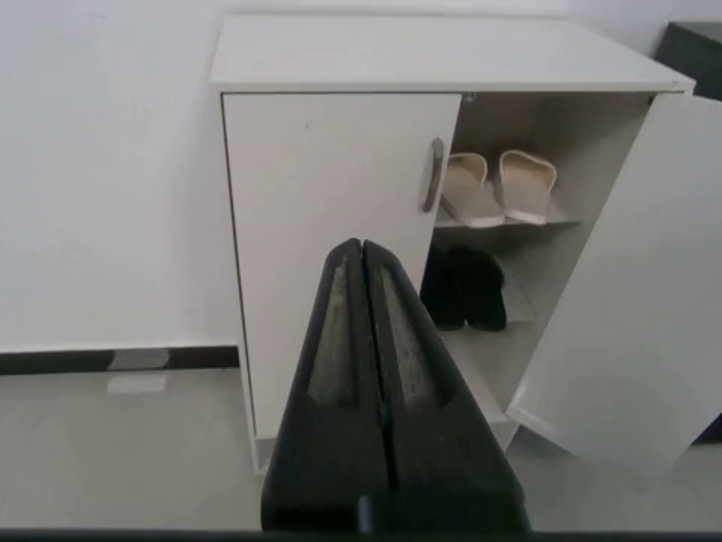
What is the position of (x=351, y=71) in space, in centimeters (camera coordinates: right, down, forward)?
(-1.1, -20.8, 51.0)

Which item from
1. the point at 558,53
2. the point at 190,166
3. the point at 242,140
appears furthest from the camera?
the point at 190,166

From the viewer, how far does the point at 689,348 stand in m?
0.726

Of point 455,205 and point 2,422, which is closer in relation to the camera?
point 455,205

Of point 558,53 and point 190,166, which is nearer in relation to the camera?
point 558,53

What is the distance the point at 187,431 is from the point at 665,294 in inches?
34.71

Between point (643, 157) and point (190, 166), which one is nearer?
point (643, 157)

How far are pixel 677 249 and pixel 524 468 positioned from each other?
1.842 feet

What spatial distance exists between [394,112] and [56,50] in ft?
1.641

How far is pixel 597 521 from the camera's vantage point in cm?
93.4

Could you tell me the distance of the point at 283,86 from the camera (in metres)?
0.477

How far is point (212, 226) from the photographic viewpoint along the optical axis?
0.870m

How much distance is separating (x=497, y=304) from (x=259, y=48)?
1.794ft

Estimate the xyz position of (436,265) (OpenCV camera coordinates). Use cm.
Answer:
(13.2, -0.9, 88.1)

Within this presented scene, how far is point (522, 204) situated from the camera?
711 mm

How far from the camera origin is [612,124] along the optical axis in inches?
25.60

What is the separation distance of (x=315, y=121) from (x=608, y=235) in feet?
1.416

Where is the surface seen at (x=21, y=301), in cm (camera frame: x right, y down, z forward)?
(-67.6, 6.1, 91.3)

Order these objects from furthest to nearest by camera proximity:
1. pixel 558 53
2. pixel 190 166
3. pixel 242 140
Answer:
pixel 190 166 → pixel 558 53 → pixel 242 140

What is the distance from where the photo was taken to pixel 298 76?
0.491m

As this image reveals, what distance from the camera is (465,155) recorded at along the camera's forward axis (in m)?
0.718

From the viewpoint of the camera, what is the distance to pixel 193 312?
39.35 inches

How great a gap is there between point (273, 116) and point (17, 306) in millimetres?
771
